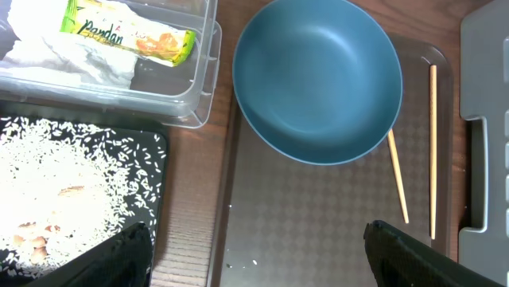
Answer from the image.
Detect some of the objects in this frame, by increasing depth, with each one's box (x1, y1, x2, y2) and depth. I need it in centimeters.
white tissue: [0, 0, 138, 88]; 26.9 cm
yellow snack packet: [60, 0, 196, 67]; 28.8 cm
clear plastic bin: [0, 0, 222, 128]; 29.2 cm
black speckled tray: [0, 101, 169, 285]; 30.0 cm
dark gray tray: [208, 36, 453, 287]; 31.4 cm
gray plastic crate: [459, 0, 509, 285]; 31.6 cm
wooden chopstick: [387, 129, 409, 224]; 34.5 cm

